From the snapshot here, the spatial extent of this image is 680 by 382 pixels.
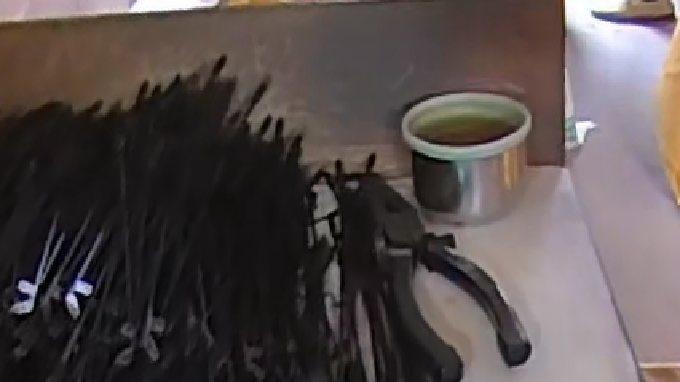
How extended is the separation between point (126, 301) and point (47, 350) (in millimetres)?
36

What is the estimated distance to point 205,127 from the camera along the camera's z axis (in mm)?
577

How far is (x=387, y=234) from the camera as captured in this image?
1.815 feet

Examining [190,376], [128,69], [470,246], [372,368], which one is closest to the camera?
[190,376]

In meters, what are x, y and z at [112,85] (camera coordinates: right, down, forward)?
(-0.129, -0.061, 0.609)

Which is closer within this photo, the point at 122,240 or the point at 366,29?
the point at 122,240

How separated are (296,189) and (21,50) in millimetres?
170

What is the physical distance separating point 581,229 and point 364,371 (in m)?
0.17

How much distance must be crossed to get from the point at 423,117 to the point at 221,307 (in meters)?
0.19

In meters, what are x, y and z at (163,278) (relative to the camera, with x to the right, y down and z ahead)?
(-0.073, 0.037, 0.448)

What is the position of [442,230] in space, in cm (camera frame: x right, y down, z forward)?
(5.6, 2.2, 55.7)

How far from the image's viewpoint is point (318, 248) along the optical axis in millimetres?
559

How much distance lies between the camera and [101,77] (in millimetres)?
605

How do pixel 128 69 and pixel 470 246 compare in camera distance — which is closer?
pixel 470 246

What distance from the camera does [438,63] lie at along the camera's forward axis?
591mm

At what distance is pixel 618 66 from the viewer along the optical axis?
2.83 metres

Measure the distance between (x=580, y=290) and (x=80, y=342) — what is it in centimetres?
24.0

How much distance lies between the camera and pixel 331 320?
1.663ft

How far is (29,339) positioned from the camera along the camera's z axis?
0.43 metres

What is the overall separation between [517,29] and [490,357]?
0.21 meters

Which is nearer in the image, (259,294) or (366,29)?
(259,294)

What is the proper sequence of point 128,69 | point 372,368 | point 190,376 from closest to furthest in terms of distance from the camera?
point 190,376, point 372,368, point 128,69

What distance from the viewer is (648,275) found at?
5.952ft
